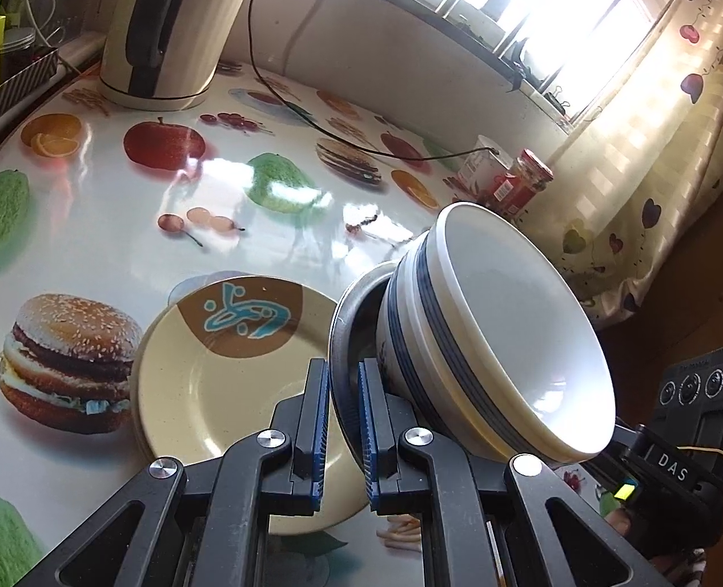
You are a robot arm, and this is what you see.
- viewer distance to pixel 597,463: 17.8 cm.
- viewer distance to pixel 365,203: 37.7 cm.
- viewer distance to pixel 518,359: 15.6 cm.
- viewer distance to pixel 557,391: 14.2 cm.
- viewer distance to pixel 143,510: 5.2 cm.
